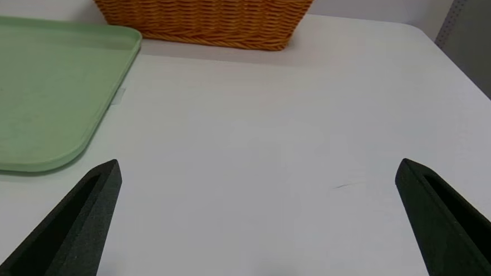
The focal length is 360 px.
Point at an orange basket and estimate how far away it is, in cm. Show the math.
Location: (226, 15)
Endpoints: (105, 17), (302, 17)
Apparent size = 302 - 105 = 197 px
Physical size ≈ 23.3 cm
Depth = focal length × physical size / apparent size = 360 × 23.3 / 197 = 42.6 cm
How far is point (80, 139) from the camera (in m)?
0.288
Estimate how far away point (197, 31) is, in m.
0.438
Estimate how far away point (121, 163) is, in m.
0.277
